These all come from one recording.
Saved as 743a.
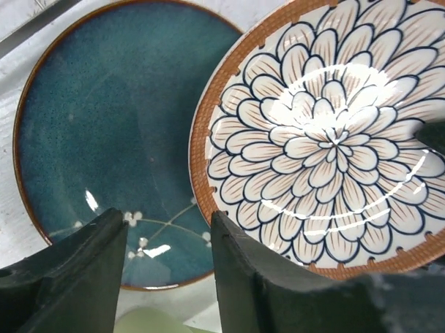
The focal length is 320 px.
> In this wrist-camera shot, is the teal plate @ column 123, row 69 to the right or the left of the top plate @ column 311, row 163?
Left.
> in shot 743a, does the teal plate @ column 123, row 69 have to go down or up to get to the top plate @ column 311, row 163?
Down.
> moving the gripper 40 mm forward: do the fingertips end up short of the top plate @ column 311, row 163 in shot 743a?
Yes.
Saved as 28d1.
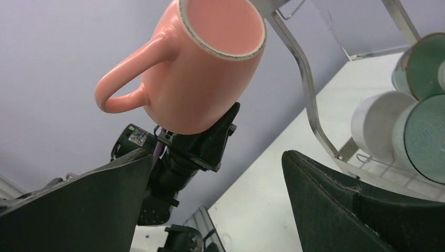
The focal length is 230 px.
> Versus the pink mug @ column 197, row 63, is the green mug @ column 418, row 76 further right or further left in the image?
Right.
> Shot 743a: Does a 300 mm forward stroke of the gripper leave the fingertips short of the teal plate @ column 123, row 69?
No.
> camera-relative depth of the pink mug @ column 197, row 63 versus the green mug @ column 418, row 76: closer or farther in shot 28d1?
Closer.
